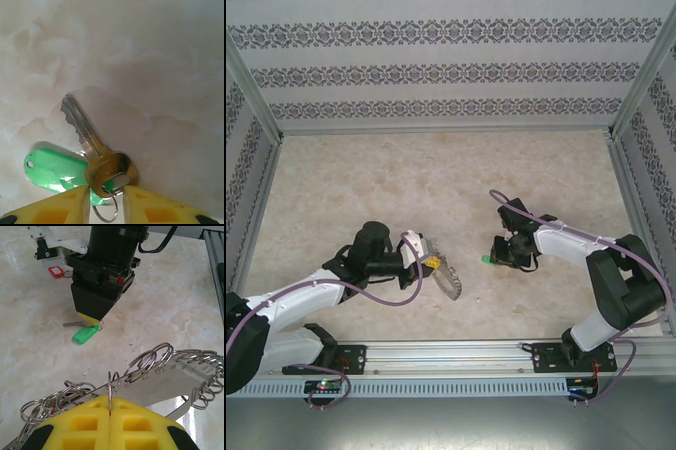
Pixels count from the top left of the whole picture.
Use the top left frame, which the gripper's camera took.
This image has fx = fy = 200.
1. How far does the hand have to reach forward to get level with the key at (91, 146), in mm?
10 mm
